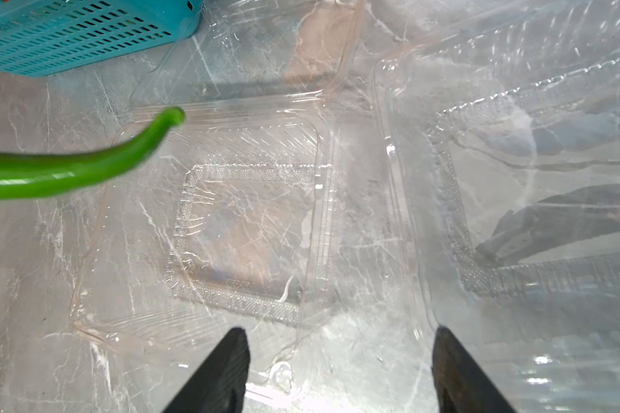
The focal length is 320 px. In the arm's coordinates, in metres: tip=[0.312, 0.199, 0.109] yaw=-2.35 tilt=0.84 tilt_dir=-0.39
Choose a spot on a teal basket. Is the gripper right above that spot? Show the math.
Teal basket: at (39, 22)
Spot straight below the gripper: (408, 310)
Gap right in the image ~ -0.276 m
Gap up in the image ~ 0.201 m
Image right, in the arm's axes = (cos(yaw), sin(yaw)) = (cos(-2.35), sin(-2.35)) = (-0.703, -0.711)
Image up, in the arm's axes = (-sin(yaw), cos(yaw)) = (0.711, -0.703)
Move = gap right * image right + gap up * image up = -0.276 * (-0.703, -0.711) + 0.201 * (0.711, -0.703) = (0.337, 0.055) m
New position = tip + move = (0.312, 0.199) + (0.337, 0.055) = (0.649, 0.254) m
Distance to move = sqrt(0.337**2 + 0.055**2) = 0.341 m
Lined up (within 0.02 m)? 0.341 >= 0.02, so no
